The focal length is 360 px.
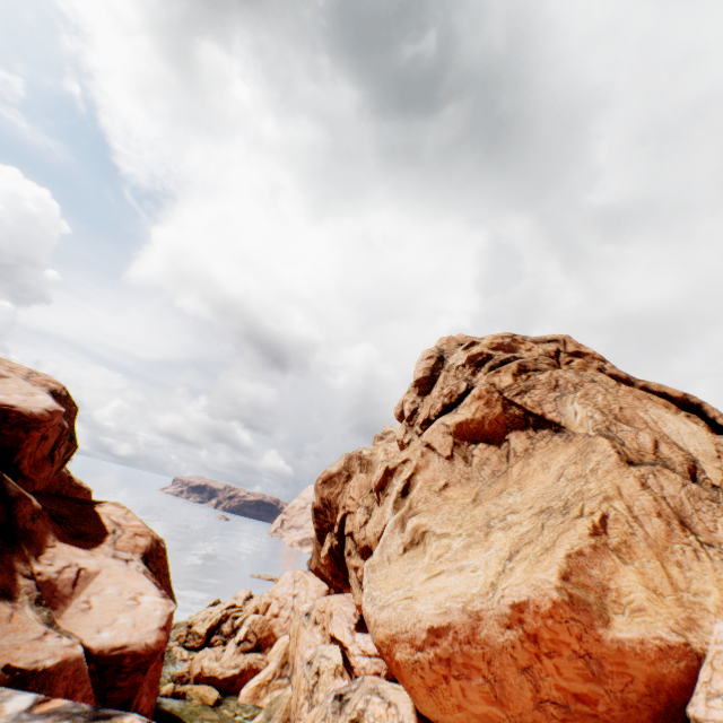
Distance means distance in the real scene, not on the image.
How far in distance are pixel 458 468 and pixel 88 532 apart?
2327cm

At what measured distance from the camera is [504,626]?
1273cm

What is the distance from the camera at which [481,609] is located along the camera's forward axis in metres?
13.1

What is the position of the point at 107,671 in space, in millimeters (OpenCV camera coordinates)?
(-11159, 13645, 15906)

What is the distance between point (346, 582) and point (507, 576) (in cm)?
1636

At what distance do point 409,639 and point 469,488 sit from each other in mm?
8523

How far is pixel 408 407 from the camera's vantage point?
28.3 meters

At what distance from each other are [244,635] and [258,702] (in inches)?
263

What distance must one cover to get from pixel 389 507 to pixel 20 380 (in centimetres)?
2779

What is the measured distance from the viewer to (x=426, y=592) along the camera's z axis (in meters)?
14.4

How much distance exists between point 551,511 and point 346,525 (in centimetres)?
1412

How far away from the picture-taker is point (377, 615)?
14.2 m

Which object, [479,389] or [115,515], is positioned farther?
[115,515]

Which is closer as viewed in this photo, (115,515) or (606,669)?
(606,669)

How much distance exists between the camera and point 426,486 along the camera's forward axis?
2033 centimetres

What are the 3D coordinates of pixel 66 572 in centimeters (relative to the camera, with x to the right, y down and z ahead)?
(-1477, 1054, 1808)

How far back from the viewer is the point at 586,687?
39.2ft

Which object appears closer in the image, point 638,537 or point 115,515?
point 638,537

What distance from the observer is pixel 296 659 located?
31562 millimetres

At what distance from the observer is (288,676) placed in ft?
121

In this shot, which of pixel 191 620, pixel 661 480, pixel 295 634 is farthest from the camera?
pixel 191 620

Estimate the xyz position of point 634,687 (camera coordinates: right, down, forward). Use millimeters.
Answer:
(8932, 10671, 11836)

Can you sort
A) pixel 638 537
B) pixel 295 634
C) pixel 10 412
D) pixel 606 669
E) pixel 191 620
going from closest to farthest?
pixel 606 669
pixel 638 537
pixel 10 412
pixel 295 634
pixel 191 620
